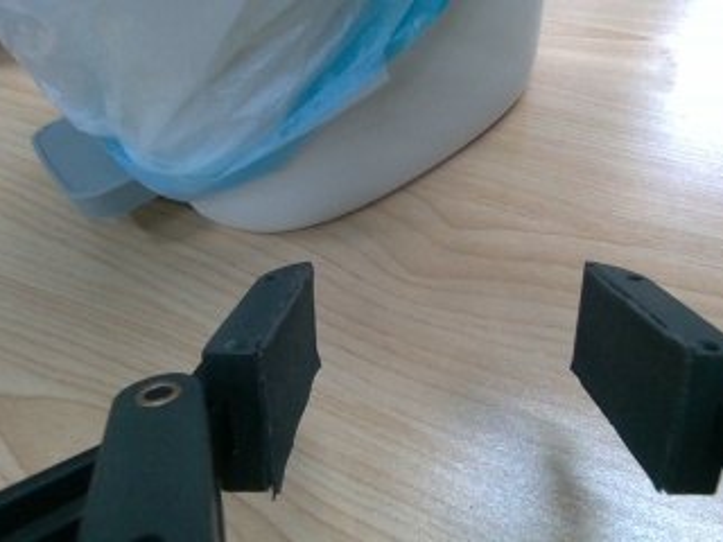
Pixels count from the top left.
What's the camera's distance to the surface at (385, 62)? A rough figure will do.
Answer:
roughly 0.13 metres
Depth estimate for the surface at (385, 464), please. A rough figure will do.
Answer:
roughly 0.13 metres
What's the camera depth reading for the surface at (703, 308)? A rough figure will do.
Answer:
roughly 0.14 metres
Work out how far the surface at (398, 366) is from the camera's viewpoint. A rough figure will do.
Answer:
roughly 0.14 metres
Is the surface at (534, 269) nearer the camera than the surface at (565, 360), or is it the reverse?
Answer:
the surface at (565, 360)
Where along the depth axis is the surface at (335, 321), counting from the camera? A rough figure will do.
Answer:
roughly 0.16 metres
